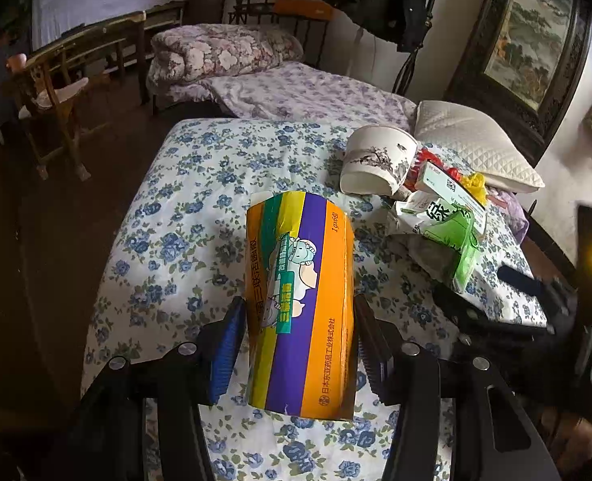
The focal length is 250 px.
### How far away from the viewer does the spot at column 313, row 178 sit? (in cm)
It's roughly 25.5 cm from the lens.

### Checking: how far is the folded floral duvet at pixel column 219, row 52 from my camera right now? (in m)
The camera is 0.840 m from the folded floral duvet at pixel column 219, row 52.

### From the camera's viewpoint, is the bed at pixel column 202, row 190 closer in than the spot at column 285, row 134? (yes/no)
Yes

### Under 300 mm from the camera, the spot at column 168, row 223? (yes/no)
Yes

